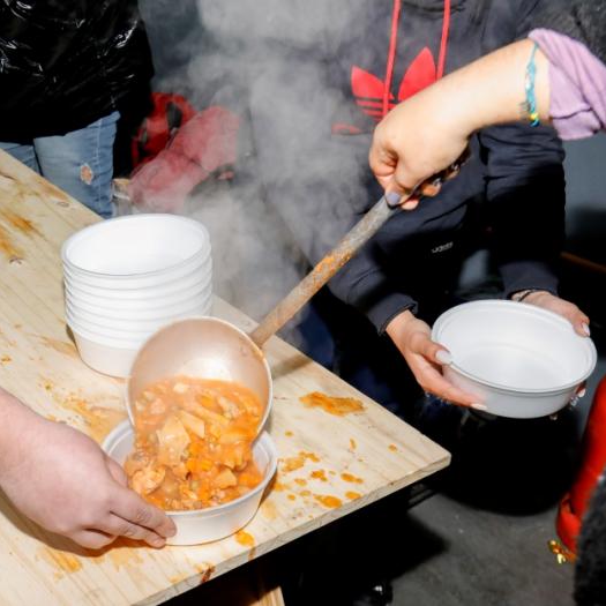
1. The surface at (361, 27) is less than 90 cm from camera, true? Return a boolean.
false
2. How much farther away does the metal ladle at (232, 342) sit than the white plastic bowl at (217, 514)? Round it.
17 cm
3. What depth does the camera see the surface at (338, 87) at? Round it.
126 cm
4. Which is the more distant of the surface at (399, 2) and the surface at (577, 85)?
the surface at (399, 2)
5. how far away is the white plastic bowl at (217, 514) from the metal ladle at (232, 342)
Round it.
22 cm
